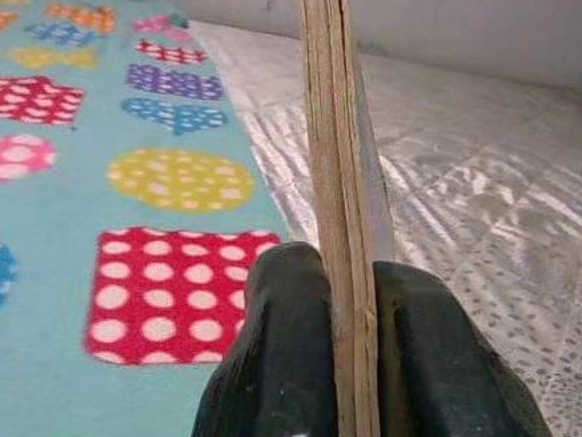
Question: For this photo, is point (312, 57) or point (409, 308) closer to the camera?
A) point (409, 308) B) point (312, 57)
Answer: A) point (409, 308)

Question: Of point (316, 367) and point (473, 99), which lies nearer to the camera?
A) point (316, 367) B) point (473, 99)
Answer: A) point (316, 367)

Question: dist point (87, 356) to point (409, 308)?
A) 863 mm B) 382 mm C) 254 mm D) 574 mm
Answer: C) 254 mm

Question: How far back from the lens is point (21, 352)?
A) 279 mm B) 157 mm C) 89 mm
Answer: A) 279 mm

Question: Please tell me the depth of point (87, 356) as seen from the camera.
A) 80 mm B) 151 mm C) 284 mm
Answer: C) 284 mm

